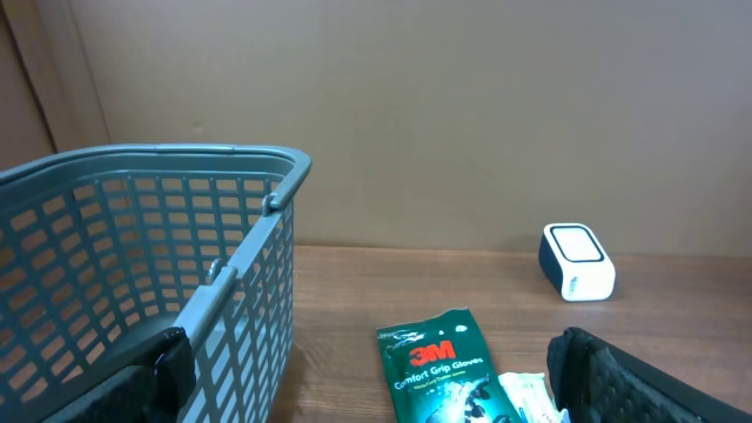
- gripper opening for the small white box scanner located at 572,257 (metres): 0.104
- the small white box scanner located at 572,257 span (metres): 0.147
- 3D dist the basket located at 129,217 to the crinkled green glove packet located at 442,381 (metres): 0.454
